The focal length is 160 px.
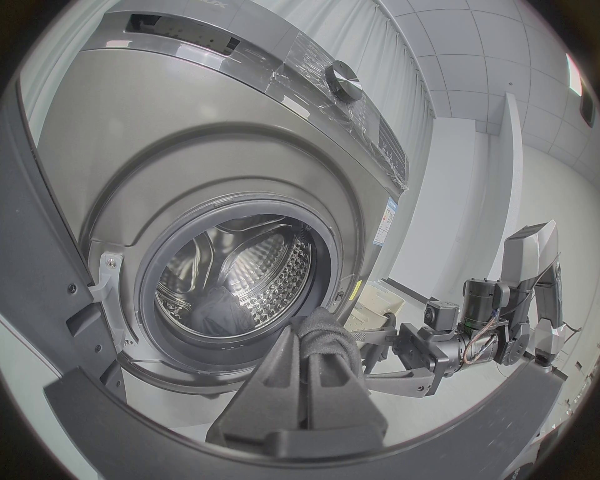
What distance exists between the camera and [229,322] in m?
0.319

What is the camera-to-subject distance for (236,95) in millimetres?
107

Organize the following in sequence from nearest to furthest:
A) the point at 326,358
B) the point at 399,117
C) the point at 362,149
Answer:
the point at 326,358, the point at 362,149, the point at 399,117

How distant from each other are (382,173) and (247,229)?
373 millimetres

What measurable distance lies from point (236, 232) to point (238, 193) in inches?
12.44

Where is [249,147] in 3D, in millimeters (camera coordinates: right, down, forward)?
(-49, -90, 142)

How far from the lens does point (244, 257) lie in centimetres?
48.7

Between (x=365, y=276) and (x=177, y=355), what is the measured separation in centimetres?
40.0

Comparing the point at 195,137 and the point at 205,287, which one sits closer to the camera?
the point at 195,137

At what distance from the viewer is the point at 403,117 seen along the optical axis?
117.1cm

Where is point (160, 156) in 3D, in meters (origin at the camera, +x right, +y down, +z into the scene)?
(-0.115, -0.070, 0.099)

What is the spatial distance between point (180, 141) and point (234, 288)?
458 millimetres

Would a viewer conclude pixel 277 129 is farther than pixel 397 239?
No

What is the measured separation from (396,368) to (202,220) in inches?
42.31

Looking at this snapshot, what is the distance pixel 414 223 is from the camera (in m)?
2.015

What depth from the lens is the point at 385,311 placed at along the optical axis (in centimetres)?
82.3

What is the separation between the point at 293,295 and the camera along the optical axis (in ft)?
1.265

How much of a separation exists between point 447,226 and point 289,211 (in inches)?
98.81

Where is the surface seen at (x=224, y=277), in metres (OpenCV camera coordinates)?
(-0.232, 0.114, 0.466)

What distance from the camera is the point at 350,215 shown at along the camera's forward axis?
0.871ft

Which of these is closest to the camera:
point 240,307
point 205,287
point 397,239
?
point 240,307

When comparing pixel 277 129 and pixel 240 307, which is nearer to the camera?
pixel 277 129

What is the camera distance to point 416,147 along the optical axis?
1.538m
